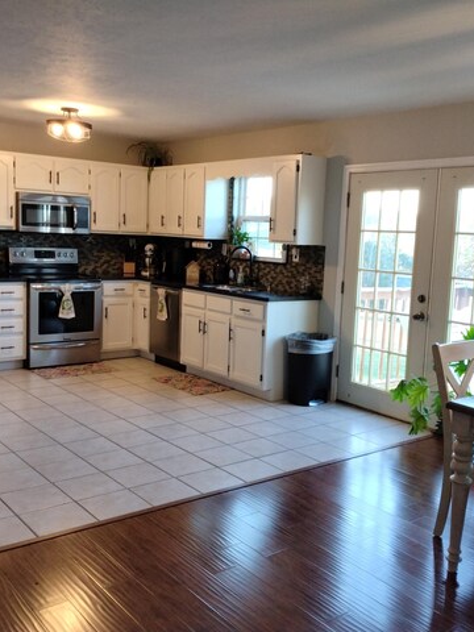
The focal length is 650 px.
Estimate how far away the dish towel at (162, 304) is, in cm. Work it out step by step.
Opposite edges: (162, 288), (162, 321)
True span: about 34.1 cm
Span in pixels = 321 - 288 = 33 px
Depth = focal length * true span / span in pixels = 650 * 34.1 / 33 = 671.7 cm
